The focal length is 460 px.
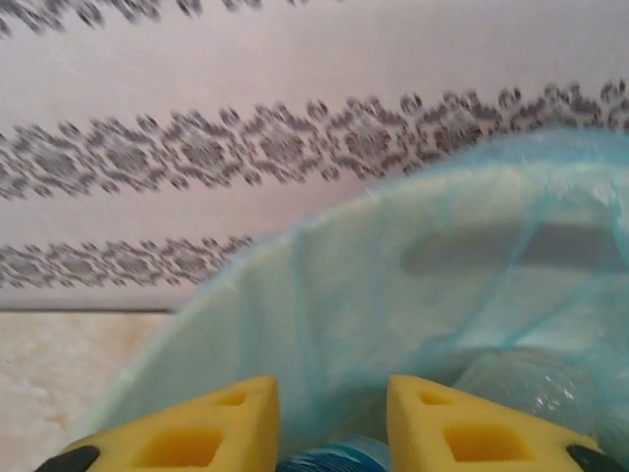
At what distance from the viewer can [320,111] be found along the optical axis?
29.7 centimetres

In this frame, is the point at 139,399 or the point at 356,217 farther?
the point at 356,217

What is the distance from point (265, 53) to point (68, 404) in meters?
0.386

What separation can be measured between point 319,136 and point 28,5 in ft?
0.600

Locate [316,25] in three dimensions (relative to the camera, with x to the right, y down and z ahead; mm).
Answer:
(1, -117, 251)

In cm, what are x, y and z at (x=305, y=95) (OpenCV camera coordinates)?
(-0.6, -8.9, 28.8)

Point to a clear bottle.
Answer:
(541,395)

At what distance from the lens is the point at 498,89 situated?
272mm

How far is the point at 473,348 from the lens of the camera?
219mm

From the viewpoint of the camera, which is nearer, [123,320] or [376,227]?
[376,227]

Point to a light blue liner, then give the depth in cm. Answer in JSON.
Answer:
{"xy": [424, 289], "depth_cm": 19.1}

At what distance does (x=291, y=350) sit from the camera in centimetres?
17.6

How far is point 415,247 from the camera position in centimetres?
17.4

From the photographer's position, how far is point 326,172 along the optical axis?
0.339 m

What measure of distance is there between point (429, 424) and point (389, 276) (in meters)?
0.113

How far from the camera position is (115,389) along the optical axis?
12.6 cm

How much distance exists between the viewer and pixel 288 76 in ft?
0.915

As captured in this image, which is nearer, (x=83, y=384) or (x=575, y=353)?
(x=575, y=353)
